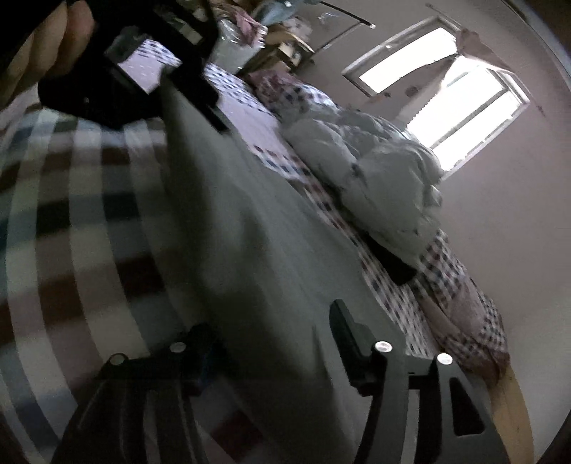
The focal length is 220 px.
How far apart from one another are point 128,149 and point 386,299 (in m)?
0.484

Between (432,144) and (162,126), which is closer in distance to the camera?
(162,126)

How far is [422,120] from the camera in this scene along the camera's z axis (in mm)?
1021

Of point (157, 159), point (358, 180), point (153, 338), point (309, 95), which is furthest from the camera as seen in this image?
point (309, 95)

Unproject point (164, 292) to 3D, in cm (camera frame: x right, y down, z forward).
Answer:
(-6.2, 2.3, 10.3)

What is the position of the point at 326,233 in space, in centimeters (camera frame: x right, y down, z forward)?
(6.5, -2.1, 31.4)

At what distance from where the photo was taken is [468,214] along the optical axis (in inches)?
36.49

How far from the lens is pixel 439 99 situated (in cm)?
90.7

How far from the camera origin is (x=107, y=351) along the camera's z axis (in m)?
0.064

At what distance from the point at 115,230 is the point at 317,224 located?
0.842 feet

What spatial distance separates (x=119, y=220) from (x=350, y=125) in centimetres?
73.7

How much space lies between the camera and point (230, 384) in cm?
9.7

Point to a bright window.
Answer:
[446,107]

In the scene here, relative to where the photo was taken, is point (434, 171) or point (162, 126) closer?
point (162, 126)

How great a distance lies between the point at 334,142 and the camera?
513mm

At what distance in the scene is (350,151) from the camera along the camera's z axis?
1.855ft

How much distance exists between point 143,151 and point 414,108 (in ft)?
4.515

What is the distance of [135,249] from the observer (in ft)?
0.337
